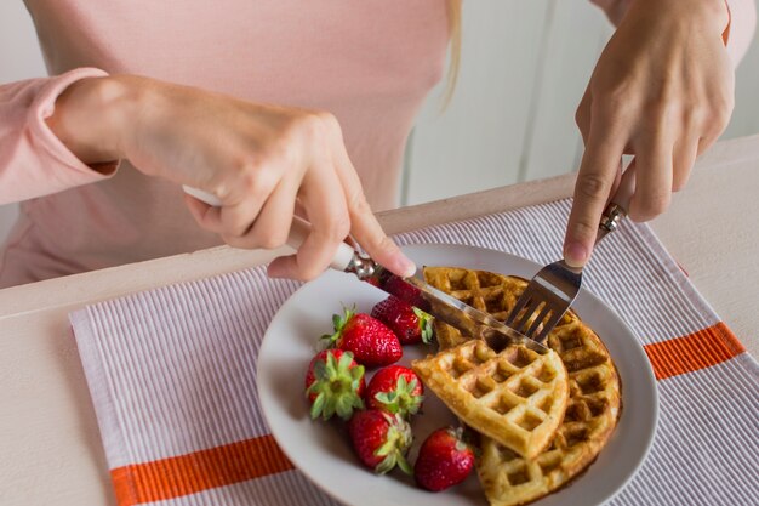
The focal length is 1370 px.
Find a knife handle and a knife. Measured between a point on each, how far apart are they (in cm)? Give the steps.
Knife handle: at (294, 233), depth ~ 67.2 cm
Knife: at (409, 288), depth ~ 71.6 cm
Difference across the image ~ 6.4 cm
Depth difference = 71.6 - 67.2 = 4.4 cm
Straight-line distance = sqrt(difference across the image**2 + depth difference**2) = sqrt(6.4**2 + 4.4**2) = 7.8 cm
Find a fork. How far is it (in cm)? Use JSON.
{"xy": [564, 276], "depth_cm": 74.4}
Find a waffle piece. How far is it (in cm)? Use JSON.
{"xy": [501, 391], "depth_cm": 69.3}
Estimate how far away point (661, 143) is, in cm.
71.0
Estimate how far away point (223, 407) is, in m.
0.709
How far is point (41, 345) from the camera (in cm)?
74.0
